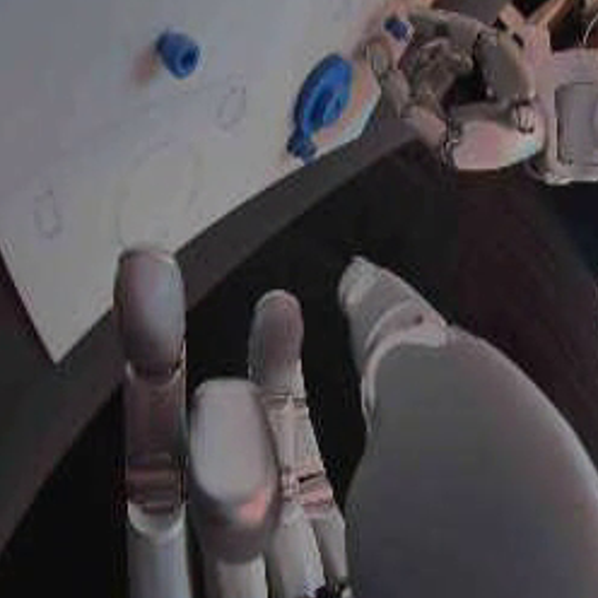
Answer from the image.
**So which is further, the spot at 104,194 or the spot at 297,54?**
the spot at 297,54

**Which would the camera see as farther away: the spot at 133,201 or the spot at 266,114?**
the spot at 266,114

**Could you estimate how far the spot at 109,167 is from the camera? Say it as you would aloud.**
one hundred forty-seven millimetres

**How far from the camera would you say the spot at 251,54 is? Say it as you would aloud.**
one hundred seventy-eight millimetres

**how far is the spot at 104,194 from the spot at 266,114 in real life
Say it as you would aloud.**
one hundred twenty-five millimetres

